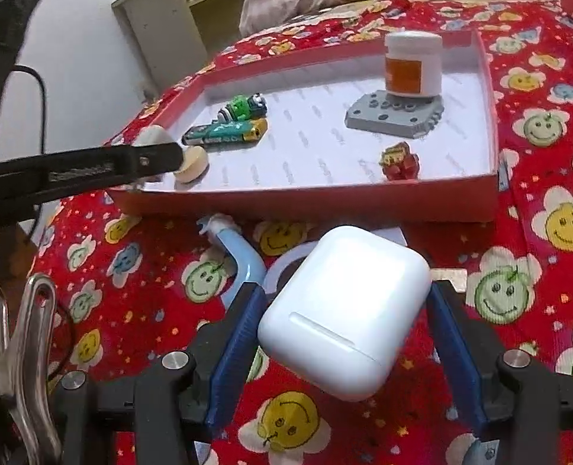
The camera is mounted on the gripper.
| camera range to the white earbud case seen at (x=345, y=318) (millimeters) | 103 |
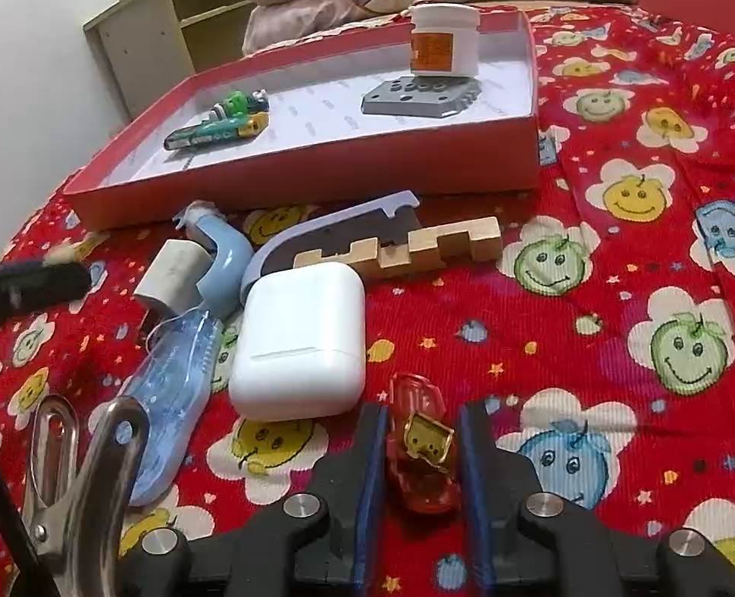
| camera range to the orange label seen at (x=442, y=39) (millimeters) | 229 |
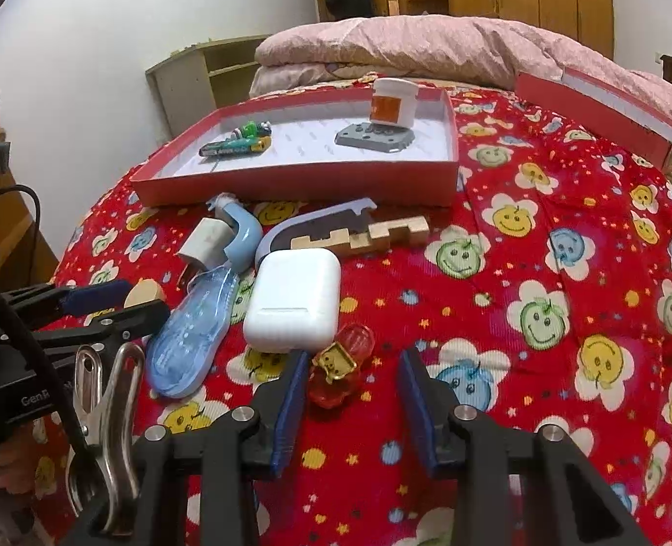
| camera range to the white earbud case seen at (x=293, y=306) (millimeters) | 126 |
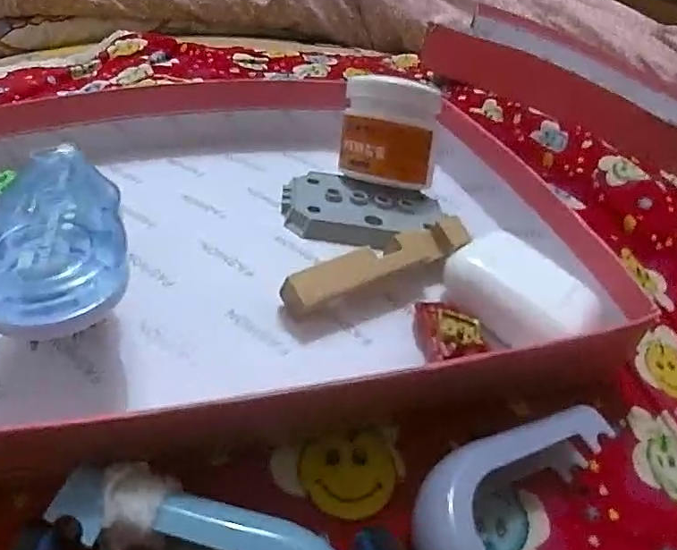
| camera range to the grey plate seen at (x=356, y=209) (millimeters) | 211 |
